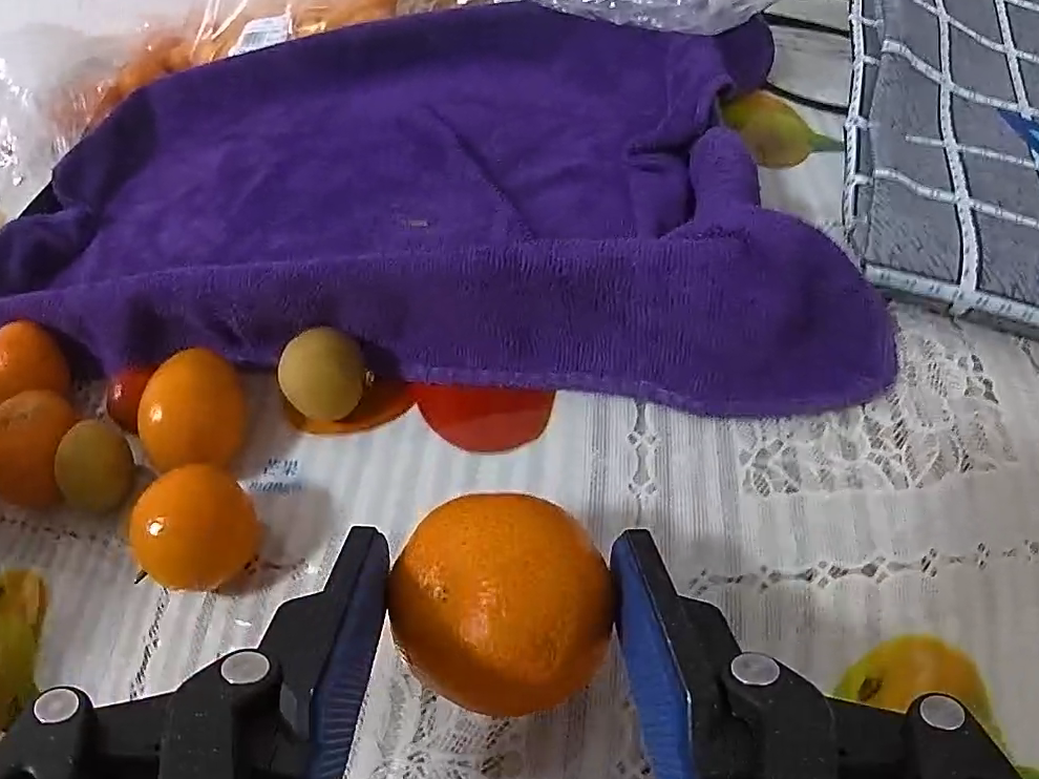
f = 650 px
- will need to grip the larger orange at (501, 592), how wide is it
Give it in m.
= 0.037
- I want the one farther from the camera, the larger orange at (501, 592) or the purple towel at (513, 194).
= purple towel
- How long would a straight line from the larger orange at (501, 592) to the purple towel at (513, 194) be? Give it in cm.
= 16.3
